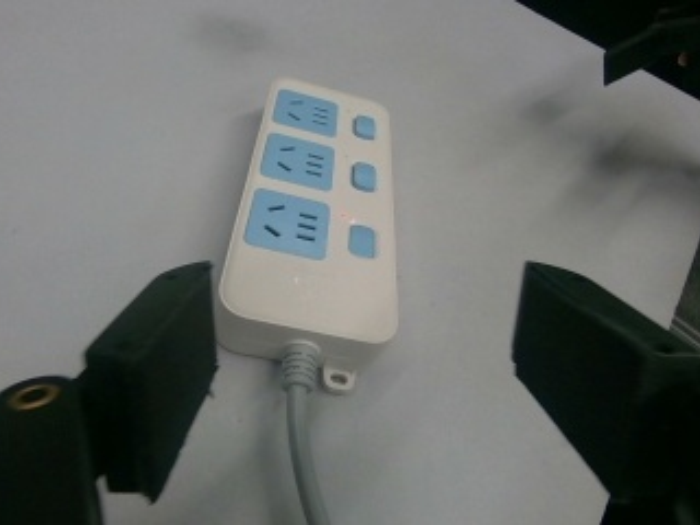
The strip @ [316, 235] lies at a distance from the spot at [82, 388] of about fourteen centimetres.
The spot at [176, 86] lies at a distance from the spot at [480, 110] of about twenty-three centimetres.
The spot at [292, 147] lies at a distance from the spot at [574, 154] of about twenty-five centimetres.
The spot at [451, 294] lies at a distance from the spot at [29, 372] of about nineteen centimetres.
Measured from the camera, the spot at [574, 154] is thirty-eight centimetres away.
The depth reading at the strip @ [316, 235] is twenty centimetres.
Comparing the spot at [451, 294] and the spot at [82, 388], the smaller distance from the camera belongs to the spot at [82, 388].
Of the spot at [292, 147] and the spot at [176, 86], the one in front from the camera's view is the spot at [292, 147].
